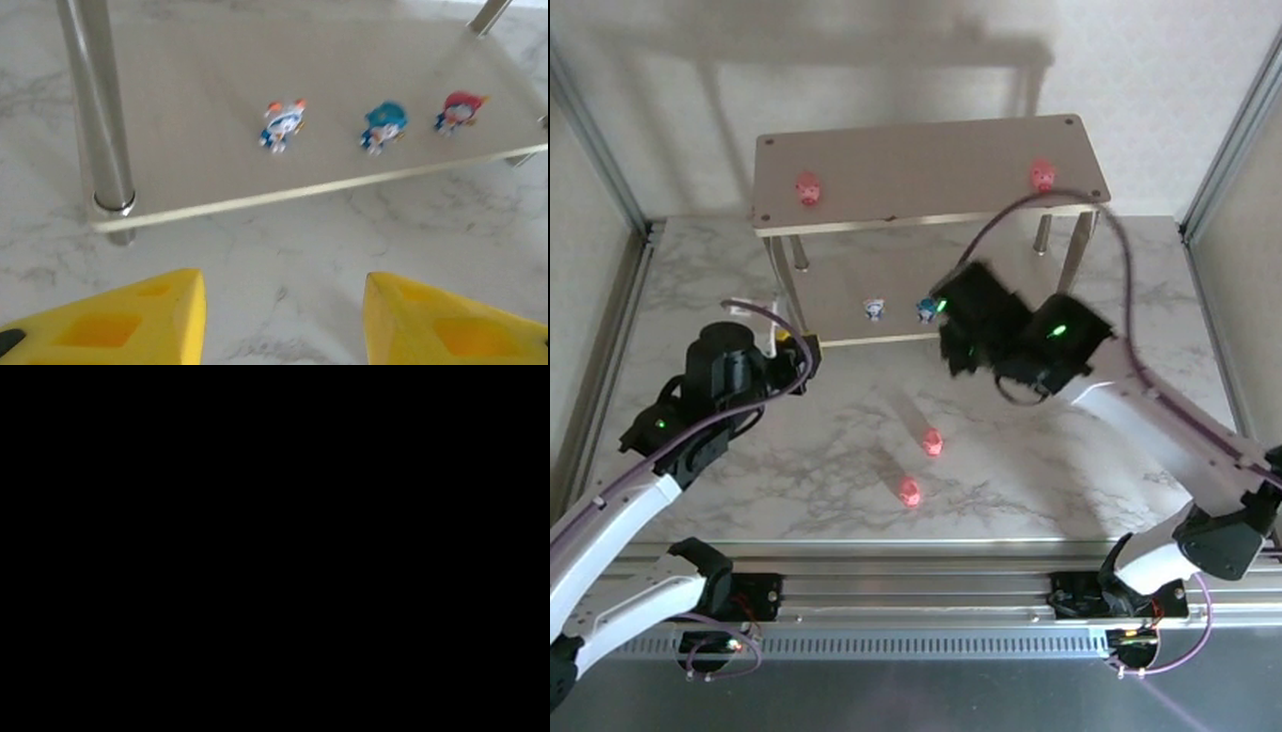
(1) Tell me whether the jaws would still fall short of the white-blue toy at pixel (282, 125) once pushed 10 cm along their axis.
Solution: Yes.
